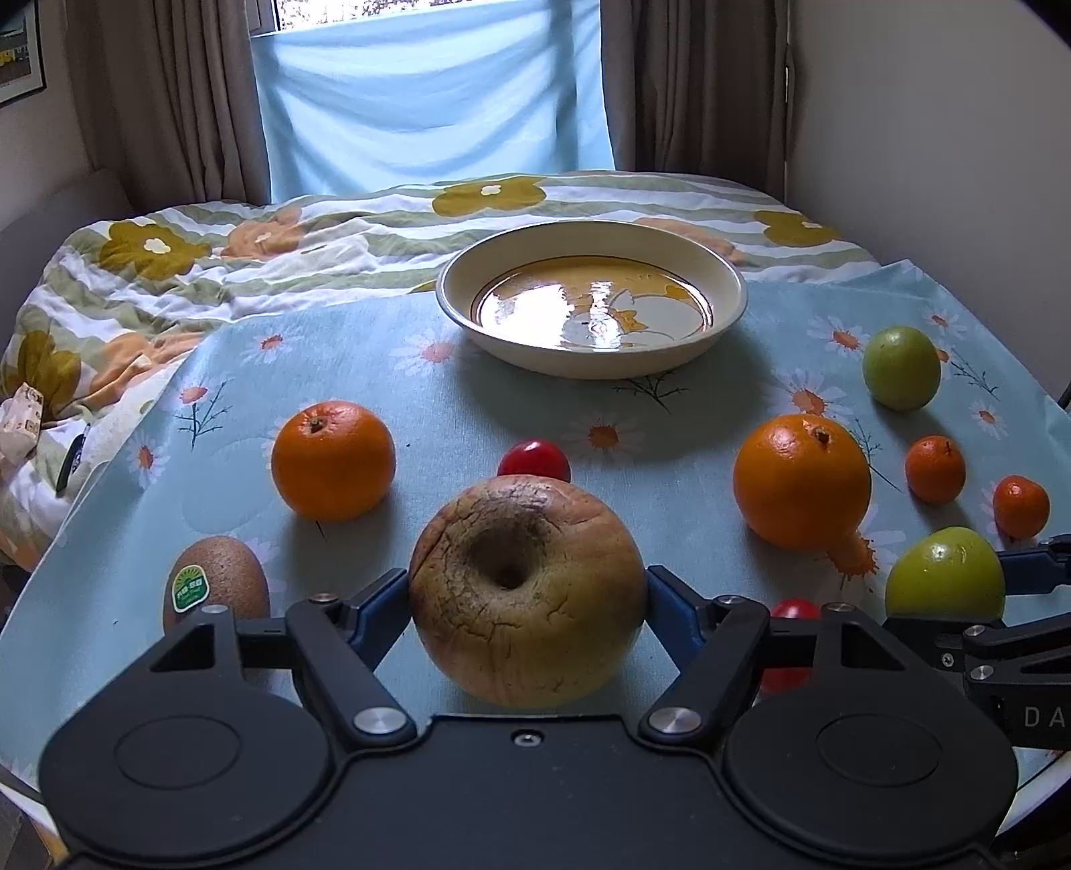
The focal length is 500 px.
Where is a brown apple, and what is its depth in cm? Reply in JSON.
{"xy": [526, 575], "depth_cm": 12.5}
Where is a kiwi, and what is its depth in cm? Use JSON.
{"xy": [217, 569], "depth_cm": 16.2}
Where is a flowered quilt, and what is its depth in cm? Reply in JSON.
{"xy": [128, 297], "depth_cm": 78.7}
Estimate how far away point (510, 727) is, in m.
0.061
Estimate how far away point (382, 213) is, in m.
0.988
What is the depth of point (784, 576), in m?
0.182
